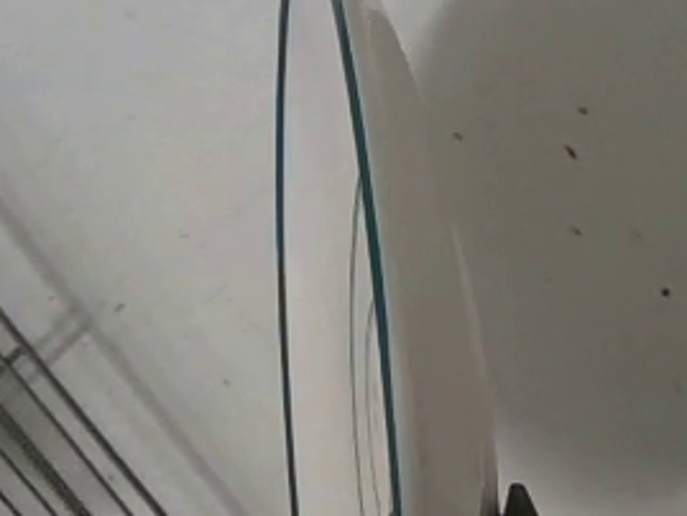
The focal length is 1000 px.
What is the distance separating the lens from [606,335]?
0.247 metres

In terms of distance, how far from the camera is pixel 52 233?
0.386m

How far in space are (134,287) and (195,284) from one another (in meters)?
0.032

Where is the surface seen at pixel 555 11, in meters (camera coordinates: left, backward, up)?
(-0.046, -0.220, 0.053)

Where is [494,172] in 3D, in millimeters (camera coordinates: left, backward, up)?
(-37, -248, 21)

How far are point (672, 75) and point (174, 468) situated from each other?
0.902 feet

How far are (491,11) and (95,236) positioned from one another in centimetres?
18.9

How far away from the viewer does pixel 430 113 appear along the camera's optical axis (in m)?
0.253

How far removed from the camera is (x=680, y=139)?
213 mm

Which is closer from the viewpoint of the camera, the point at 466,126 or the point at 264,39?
the point at 466,126

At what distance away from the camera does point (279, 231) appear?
11.95 inches

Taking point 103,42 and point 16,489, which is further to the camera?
point 16,489

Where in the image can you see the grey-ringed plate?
(348, 277)

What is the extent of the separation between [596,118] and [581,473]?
0.346 ft

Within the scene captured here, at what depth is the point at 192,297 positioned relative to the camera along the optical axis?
0.351 m

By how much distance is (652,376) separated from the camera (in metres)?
0.244

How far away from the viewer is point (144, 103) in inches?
12.63

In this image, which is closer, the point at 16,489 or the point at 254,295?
the point at 254,295
